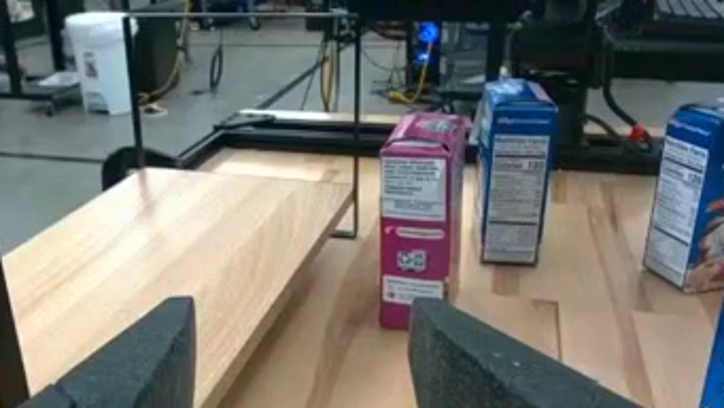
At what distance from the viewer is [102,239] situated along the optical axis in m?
0.459

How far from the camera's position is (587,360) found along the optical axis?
1.388ft

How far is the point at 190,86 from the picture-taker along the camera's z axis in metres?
4.798

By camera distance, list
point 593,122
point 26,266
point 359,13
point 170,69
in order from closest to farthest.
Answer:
point 26,266, point 593,122, point 359,13, point 170,69

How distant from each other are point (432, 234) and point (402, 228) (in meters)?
0.018

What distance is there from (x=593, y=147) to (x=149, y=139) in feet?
10.759

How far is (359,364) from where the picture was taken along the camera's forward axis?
407 millimetres

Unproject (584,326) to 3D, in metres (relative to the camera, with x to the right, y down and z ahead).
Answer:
(0.136, 0.076, 0.458)

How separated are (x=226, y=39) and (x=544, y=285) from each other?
5745mm

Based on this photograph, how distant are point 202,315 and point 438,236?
0.146 meters

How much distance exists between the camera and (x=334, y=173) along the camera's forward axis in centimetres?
72.3

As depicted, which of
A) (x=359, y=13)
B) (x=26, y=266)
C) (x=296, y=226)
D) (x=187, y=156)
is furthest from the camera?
(x=359, y=13)

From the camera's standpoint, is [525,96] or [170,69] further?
[170,69]

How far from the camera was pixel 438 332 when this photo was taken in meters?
0.096

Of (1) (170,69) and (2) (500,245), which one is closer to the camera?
(2) (500,245)

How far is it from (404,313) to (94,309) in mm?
189

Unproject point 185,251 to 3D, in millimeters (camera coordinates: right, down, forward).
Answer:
(-117, 32, 443)

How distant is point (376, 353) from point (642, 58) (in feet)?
2.688

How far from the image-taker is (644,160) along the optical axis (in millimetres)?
718

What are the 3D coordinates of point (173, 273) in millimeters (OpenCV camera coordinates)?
(-117, 43, 413)

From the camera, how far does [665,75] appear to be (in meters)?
1.080

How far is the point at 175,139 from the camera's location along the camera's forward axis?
3692mm
